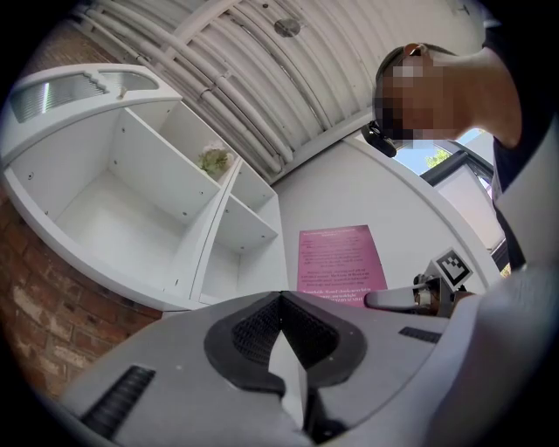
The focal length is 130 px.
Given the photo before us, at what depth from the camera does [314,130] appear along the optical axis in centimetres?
144.9

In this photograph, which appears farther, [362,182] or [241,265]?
[362,182]

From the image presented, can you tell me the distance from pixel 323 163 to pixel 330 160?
3.29 inches

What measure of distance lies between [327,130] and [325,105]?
1.033 ft

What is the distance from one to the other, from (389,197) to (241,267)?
0.946 meters

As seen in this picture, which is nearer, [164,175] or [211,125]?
[164,175]

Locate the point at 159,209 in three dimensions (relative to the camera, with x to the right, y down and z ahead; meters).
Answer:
(-0.456, -0.053, 0.393)

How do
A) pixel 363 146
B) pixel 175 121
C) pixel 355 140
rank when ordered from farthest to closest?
pixel 355 140 → pixel 363 146 → pixel 175 121

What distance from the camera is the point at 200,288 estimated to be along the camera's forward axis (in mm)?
199

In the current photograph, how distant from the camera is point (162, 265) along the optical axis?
327 mm

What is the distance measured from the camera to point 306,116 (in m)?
1.320

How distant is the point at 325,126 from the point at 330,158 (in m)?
0.538

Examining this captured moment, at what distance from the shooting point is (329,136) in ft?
4.304

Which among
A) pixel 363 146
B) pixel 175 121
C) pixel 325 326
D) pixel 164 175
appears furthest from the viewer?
pixel 363 146

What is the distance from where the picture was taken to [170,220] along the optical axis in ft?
1.380

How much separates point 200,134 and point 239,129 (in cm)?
65.8

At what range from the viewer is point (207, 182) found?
14.13 inches

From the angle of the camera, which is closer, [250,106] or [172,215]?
[172,215]

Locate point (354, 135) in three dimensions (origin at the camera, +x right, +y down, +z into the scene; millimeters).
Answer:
(853, -1015, 1244)

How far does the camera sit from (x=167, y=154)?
27.5 centimetres

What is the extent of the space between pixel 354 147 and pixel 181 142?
1.469 meters

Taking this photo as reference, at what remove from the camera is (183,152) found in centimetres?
53.4

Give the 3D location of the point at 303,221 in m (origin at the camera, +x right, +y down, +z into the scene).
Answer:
(0.183, -0.015, 1.033)
